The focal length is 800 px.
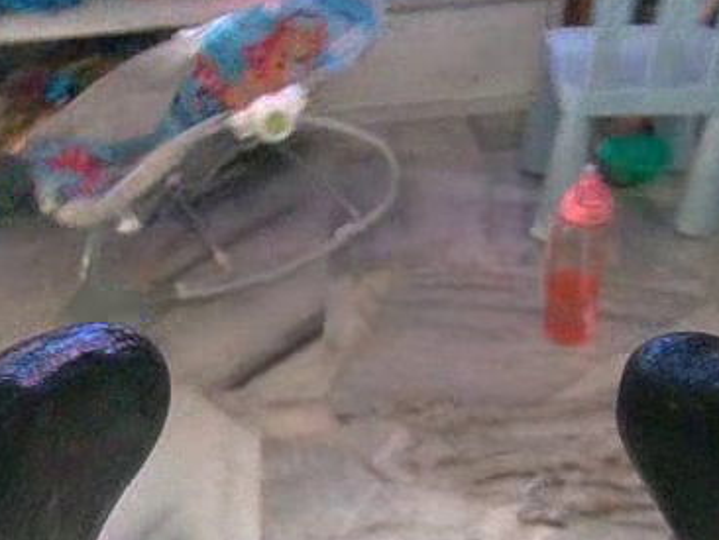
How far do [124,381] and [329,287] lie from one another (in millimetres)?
1234

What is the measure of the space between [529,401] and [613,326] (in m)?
0.210

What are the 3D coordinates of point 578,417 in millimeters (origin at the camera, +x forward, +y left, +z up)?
(1087, -297, -201)

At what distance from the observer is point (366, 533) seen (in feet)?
3.141

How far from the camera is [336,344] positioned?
121.7cm

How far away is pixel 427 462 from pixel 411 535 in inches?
4.39

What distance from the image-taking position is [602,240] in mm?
1100

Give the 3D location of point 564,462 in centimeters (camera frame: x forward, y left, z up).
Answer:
(102.8, -26.4, -24.9)

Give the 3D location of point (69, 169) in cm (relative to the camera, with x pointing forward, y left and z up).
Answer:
(131.6, 47.8, 16.5)

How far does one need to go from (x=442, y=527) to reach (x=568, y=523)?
0.151m

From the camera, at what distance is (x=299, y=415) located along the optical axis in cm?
111.1

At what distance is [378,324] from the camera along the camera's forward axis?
124.9 centimetres

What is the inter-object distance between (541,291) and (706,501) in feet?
4.062

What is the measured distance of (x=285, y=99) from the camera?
1225 mm

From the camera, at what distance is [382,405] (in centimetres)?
111.8

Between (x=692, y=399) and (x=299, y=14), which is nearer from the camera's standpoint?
(x=692, y=399)

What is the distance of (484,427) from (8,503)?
105.1 cm

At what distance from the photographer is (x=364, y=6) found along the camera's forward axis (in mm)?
1370

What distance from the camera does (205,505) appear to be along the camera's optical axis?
998mm
